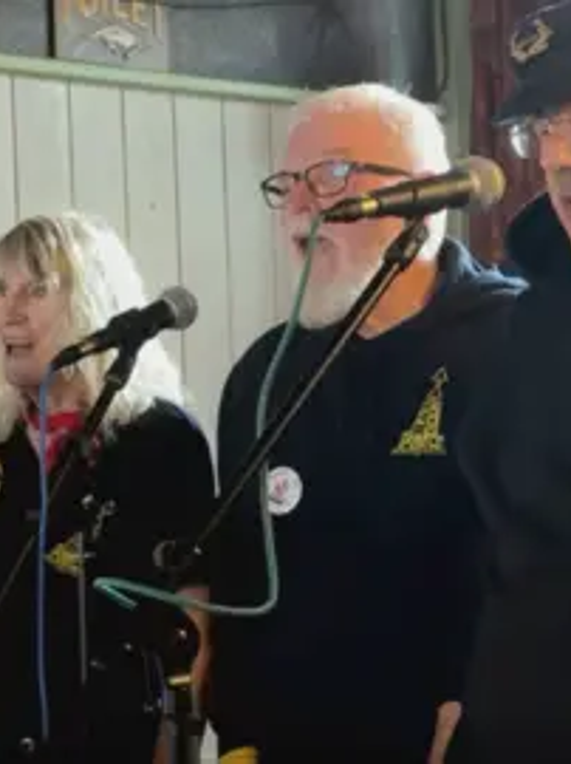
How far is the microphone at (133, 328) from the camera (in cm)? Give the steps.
Opposite edges: (56, 357), (198, 310)
Actual span across the view ≈ 16.7 cm
Span in pixels = √((198 − 56)² + (357 − 310)²) = 150 px
Focal length ≈ 1590 px
Depth = focal length × actual span / span in pixels = 1590 × 16.7 / 150 = 177.0 cm
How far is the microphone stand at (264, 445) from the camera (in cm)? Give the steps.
Opposite edges: (420, 234), (162, 572)
Actual span across the view ≈ 40.9 cm
Span in pixels = √((420 − 162)² + (572 − 234)²) = 425 px
Depth = focal length × actual span / span in pixels = 1590 × 40.9 / 425 = 153.0 cm
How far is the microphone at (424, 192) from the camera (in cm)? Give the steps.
Opposite edges: (320, 213), (505, 179)
Actual span across the view ≈ 18.3 cm
Span in pixels = √((505 − 320)² + (213 − 179)²) = 188 px
Depth = focal length × actual span / span in pixels = 1590 × 18.3 / 188 = 154.8 cm
